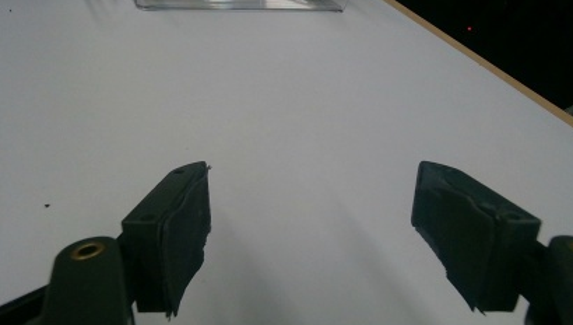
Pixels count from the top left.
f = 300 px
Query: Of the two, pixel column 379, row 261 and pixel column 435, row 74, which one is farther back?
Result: That would be pixel column 435, row 74.
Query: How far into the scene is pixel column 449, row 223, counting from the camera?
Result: Roughly 8.3 centimeters.
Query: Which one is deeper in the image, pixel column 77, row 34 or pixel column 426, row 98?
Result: Pixel column 426, row 98, I'd say.
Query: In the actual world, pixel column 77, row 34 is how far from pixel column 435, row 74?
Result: That's roughly 33.8 centimeters.
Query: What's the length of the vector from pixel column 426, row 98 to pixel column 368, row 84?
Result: Around 6.1 centimeters, point to point.
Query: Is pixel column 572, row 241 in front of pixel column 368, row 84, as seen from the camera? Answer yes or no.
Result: Yes.
